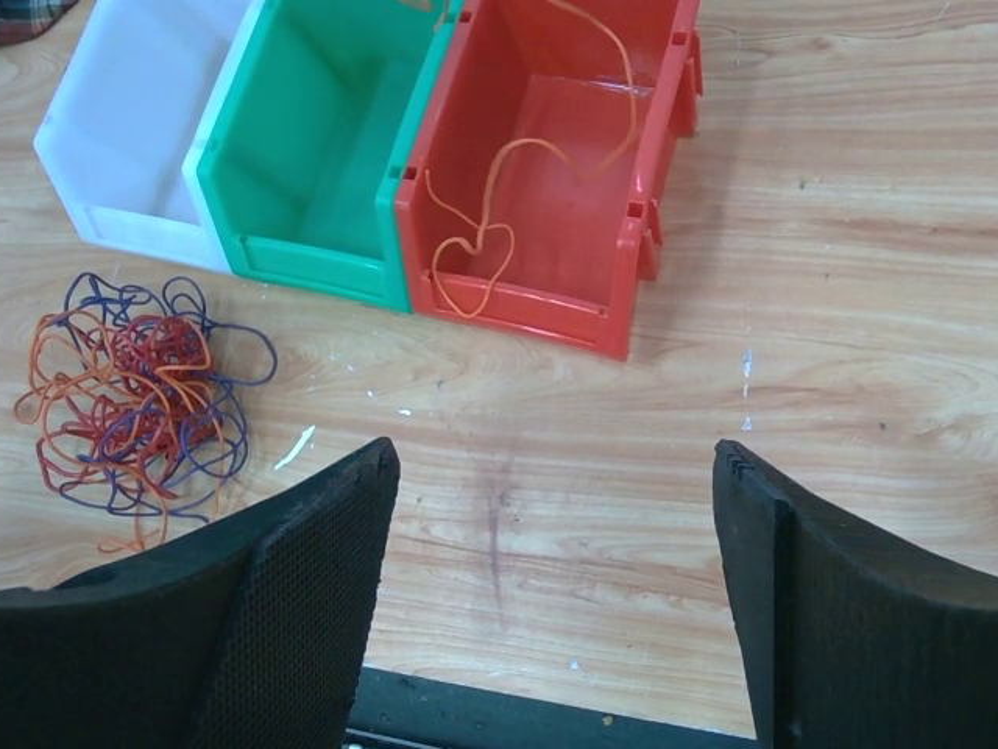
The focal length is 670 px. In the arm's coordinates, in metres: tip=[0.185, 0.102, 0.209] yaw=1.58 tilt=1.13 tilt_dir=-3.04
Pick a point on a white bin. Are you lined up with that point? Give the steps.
White bin: at (119, 125)
Going straight down, the gripper lands at: (655, 507)
Offset right in the picture ≈ -0.327 m
Offset up in the picture ≈ 0.237 m
Picture right, in the arm's axes = (cos(yaw), sin(yaw)) = (cos(1.58), sin(1.58)) = (-0.009, 1.000)
Picture up, in the arm's axes = (-sin(yaw), cos(yaw)) = (-1.000, -0.009)
Move = offset right × picture right + offset up × picture up = -0.327 × (-0.009, 1.000) + 0.237 × (-1.000, -0.009) = (-0.234, -0.329) m
New position = tip + move = (0.185, 0.102) + (-0.234, -0.329) = (-0.049, -0.227) m
Length of the move = √((-0.234)² + (-0.329)²) = 0.404 m
Lined up (within 0.02 m)? 0.404 ≥ 0.02, so no
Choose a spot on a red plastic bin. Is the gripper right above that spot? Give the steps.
Red plastic bin: at (532, 77)
Going straight down, the gripper lands at: (655, 507)
Offset right in the picture ≈ -0.068 m
Offset up in the picture ≈ 0.260 m
Picture right, in the arm's axes = (cos(yaw), sin(yaw)) = (cos(1.58), sin(1.58)) = (-0.009, 1.000)
Picture up, in the arm's axes = (-sin(yaw), cos(yaw)) = (-1.000, -0.009)
Move = offset right × picture right + offset up × picture up = -0.068 × (-0.009, 1.000) + 0.260 × (-1.000, -0.009) = (-0.259, -0.070) m
New position = tip + move = (0.185, 0.102) + (-0.259, -0.070) = (-0.074, 0.032) m
Length of the move = √((-0.259)² + (-0.070)²) = 0.268 m
Lined up (within 0.02 m)? 0.268 ≥ 0.02, so no
